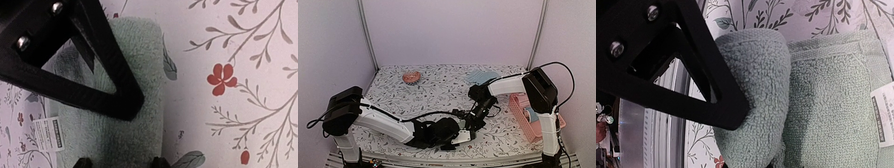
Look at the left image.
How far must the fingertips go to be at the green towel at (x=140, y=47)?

About 6.2 cm

